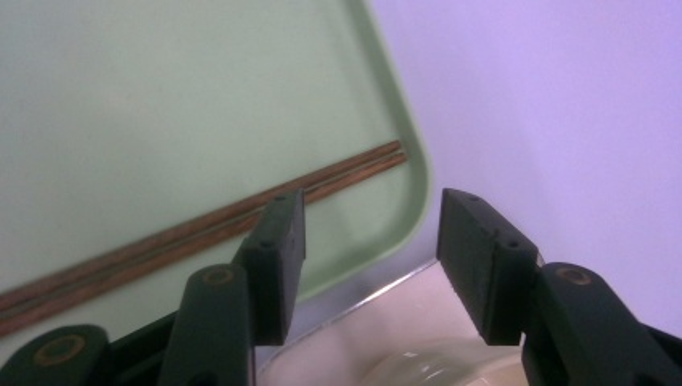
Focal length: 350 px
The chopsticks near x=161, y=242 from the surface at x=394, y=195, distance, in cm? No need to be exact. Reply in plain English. The distance from the chopsticks near x=161, y=242 to the surface at x=394, y=195 is 9 cm.
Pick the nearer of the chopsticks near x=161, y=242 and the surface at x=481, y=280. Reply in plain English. Between the chopsticks near x=161, y=242 and the surface at x=481, y=280, the one that comes first in depth is the surface at x=481, y=280.
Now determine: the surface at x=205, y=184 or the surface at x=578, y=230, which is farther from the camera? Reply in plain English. When the surface at x=205, y=184 and the surface at x=578, y=230 are compared by camera distance, the farther is the surface at x=578, y=230.
